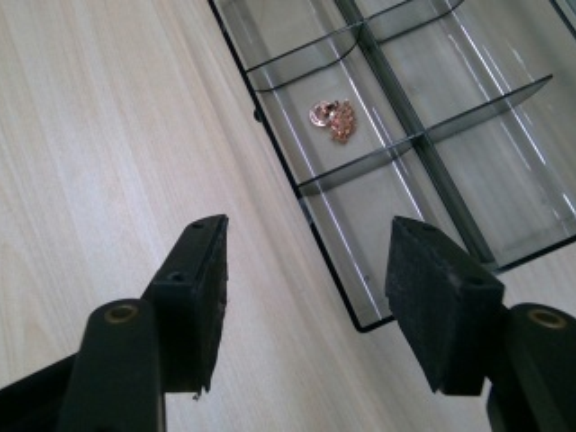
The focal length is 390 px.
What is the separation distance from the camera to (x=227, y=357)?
179mm

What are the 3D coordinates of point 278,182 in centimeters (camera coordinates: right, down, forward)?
(-0.5, -1.6, 19.2)

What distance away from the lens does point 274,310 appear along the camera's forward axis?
0.596ft

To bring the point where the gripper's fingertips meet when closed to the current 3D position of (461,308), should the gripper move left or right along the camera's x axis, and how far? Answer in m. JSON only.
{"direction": "right", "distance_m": 0.027}

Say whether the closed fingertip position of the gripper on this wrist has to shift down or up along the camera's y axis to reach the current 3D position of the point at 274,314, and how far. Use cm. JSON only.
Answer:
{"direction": "down", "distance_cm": 3.7}

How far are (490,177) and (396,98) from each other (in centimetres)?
5.8

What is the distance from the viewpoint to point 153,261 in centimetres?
18.8

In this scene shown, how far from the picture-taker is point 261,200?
19.1 centimetres

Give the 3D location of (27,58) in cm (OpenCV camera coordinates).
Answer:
(-14.7, -8.9, 21.2)

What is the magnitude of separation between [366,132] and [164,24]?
0.411 feet

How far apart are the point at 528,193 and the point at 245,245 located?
0.134 meters

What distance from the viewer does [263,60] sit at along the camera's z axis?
20.3 cm

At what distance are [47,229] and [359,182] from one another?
0.159 m

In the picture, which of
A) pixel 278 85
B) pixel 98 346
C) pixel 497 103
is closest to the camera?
pixel 98 346

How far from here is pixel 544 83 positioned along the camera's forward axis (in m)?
0.174

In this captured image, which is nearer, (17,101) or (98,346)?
(98,346)

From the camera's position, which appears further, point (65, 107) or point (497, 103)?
point (65, 107)

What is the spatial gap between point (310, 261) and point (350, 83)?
9.2 centimetres

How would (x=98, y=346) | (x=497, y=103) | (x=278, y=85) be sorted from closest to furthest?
1. (x=98, y=346)
2. (x=497, y=103)
3. (x=278, y=85)

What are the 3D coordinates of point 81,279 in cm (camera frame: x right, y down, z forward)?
(-10.2, 3.2, 18.8)

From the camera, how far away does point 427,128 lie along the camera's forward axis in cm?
17.4

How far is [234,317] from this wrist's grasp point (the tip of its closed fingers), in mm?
84

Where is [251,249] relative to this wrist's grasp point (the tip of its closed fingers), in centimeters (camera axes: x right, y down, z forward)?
(-2.1, 0.7, 7.4)

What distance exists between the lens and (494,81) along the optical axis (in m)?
0.195

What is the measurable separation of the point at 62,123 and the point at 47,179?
0.103 ft

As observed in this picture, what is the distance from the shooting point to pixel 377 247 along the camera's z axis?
0.606 ft
